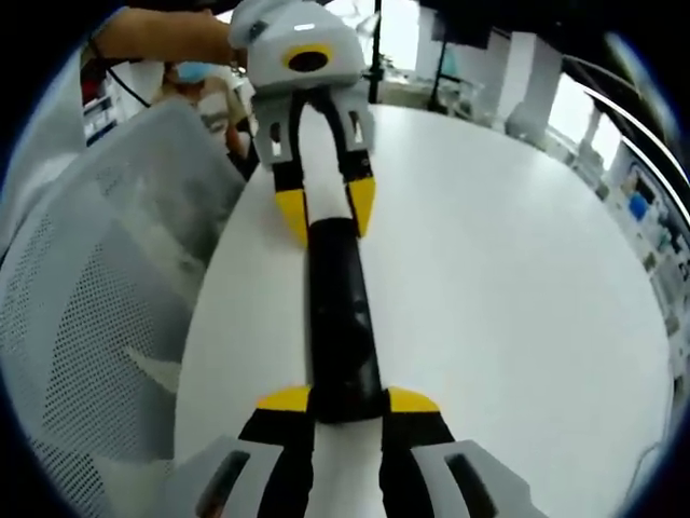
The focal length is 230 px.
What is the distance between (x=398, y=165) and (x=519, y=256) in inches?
7.70

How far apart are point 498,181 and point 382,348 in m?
0.34

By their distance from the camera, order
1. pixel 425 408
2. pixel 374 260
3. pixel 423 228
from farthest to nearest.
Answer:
1. pixel 423 228
2. pixel 374 260
3. pixel 425 408

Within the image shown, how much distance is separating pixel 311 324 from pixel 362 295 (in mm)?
39

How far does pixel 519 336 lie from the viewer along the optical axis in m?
0.15

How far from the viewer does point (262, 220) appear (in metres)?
0.21

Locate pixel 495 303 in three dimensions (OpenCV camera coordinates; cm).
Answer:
(12.5, 2.2, 16.3)

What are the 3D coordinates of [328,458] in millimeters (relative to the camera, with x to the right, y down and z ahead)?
(-11, 104, 101)

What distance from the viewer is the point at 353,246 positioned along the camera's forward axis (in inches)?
6.98

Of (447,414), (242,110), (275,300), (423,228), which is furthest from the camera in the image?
(242,110)

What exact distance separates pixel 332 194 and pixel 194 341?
19.4 centimetres

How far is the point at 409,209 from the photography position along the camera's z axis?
22.5 centimetres

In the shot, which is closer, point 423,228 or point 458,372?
point 458,372

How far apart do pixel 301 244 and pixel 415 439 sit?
0.17 m

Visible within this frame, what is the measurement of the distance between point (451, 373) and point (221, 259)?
20.4 cm

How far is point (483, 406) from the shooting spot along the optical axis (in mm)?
117

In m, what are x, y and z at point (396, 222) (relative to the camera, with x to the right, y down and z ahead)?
(0.047, -0.053, 0.211)

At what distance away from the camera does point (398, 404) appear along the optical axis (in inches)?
3.44

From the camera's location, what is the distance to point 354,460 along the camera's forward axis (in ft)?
0.33

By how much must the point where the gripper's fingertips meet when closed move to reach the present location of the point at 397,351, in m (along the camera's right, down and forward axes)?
(0.021, -0.007, 0.014)

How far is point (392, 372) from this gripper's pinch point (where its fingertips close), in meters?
0.02

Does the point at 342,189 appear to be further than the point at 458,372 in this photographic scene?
Yes

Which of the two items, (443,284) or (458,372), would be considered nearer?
(458,372)

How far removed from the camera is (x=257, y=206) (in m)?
0.22

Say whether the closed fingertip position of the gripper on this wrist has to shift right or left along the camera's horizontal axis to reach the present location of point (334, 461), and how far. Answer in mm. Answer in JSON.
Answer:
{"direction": "left", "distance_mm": 19}

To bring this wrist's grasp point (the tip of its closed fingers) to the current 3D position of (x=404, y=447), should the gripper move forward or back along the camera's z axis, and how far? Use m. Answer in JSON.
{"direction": "back", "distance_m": 0.069}

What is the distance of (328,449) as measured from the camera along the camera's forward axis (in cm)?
10.4
